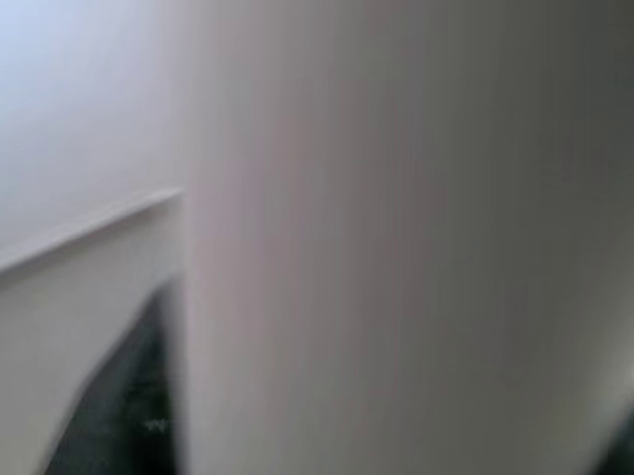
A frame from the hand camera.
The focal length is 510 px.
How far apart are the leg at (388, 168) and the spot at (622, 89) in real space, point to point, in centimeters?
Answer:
4 centimeters.
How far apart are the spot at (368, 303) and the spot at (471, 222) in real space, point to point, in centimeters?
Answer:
3 centimeters.
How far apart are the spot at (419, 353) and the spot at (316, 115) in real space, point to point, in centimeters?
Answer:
6 centimeters.
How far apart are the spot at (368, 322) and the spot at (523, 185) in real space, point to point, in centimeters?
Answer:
4 centimeters.
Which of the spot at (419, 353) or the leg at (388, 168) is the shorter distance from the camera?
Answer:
The spot at (419, 353).
